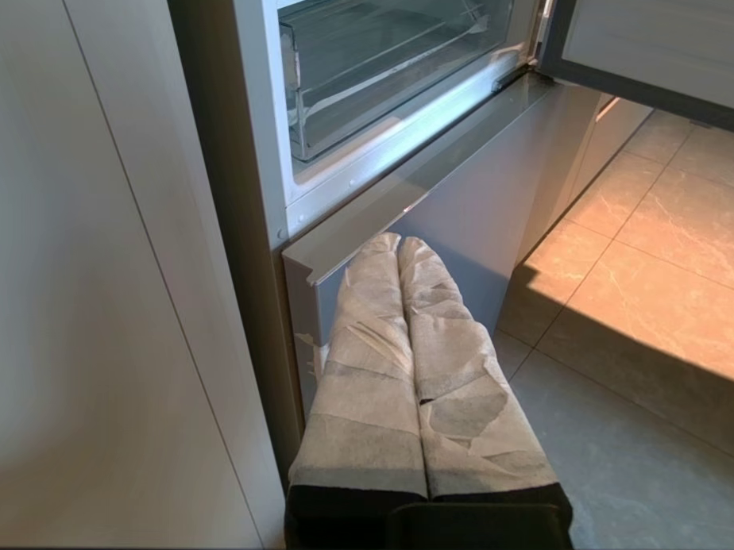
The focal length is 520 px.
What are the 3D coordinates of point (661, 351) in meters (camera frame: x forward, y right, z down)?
(1.406, 0.792, 0.208)

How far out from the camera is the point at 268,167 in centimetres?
45.0

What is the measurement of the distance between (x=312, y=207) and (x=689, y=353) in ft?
4.271

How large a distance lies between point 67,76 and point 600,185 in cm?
194.1

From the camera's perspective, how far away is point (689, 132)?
217.4cm

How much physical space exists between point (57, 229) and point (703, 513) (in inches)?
52.04

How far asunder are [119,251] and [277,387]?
336mm

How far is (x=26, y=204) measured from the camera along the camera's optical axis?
0.316 metres

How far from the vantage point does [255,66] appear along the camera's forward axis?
1.268 ft

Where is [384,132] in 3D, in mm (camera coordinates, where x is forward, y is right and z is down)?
(586, 18, -162)

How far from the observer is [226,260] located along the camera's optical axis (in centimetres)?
49.2

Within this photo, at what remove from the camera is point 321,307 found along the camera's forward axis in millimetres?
509

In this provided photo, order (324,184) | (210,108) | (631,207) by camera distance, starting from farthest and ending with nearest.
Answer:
(631,207) > (324,184) > (210,108)

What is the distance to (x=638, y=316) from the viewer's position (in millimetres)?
1493

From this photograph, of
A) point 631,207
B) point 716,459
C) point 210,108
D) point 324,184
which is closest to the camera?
point 210,108

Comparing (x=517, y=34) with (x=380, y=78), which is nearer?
(x=380, y=78)

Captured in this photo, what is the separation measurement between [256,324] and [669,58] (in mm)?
624

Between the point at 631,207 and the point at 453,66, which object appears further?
the point at 631,207

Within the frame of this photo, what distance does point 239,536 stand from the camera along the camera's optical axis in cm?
82.5

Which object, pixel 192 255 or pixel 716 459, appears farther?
pixel 716 459

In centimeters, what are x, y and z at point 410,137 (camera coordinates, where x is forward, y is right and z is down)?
(62.1, 5.1, -16.5)

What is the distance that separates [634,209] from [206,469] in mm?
1713

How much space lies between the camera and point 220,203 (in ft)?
1.606
